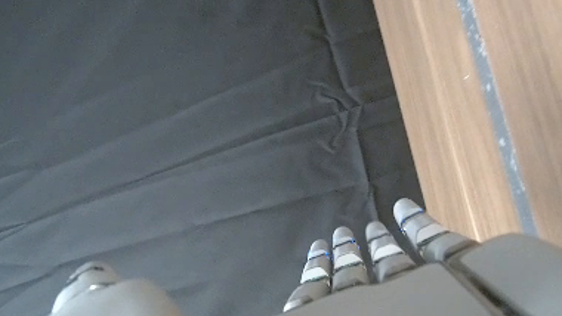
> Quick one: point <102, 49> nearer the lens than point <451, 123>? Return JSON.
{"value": false}
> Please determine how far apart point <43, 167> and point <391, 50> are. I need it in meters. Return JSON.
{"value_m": 0.642}
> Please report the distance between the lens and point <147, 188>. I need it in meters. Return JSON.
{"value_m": 0.584}
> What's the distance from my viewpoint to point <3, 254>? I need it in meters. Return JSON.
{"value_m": 0.624}
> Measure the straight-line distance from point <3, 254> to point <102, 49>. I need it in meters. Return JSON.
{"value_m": 0.395}
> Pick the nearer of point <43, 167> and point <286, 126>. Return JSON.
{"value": "point <286, 126>"}
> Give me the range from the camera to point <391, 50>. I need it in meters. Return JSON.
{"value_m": 0.499}
